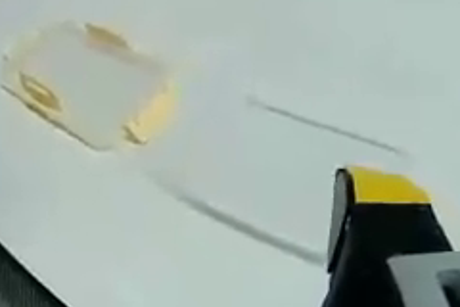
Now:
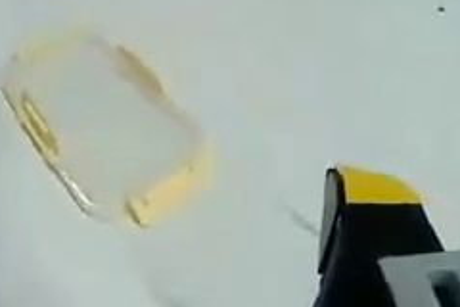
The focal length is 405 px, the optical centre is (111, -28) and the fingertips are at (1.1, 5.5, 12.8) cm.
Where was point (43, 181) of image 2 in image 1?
[53, 138]
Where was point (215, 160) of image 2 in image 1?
[186, 80]
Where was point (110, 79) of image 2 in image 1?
[85, 52]
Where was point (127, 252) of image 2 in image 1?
[133, 166]
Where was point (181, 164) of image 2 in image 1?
[158, 90]
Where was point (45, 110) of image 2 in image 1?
[44, 81]
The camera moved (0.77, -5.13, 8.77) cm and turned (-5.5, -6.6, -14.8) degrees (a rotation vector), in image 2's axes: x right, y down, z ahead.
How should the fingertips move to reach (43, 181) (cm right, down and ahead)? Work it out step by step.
In image 1: (53, 138)
Lens distortion: too large to triangulate
Estimated depth: about 26.1 cm
Right of the camera: about -4.9 cm
Down from the camera: about 15.0 cm
Offset = (right, down, depth) - fingertips = (-4.9, 15.0, 26.1) - (1.1, 5.5, 12.8) = (-6.0, 9.5, 13.3) cm
If I closed now, would that point be between the fingertips? no
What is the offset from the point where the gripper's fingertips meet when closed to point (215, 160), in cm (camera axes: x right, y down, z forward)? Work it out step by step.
In image 1: (186, 80)
Lens distortion: too large to triangulate
Estimated depth: about 27.1 cm
Right of the camera: about 7.8 cm
Down from the camera: about 13.9 cm
Offset = (right, down, depth) - fingertips = (7.8, 13.9, 27.1) - (1.1, 5.5, 12.8) = (6.7, 8.4, 14.3) cm
If I closed now, would that point be between the fingertips? no
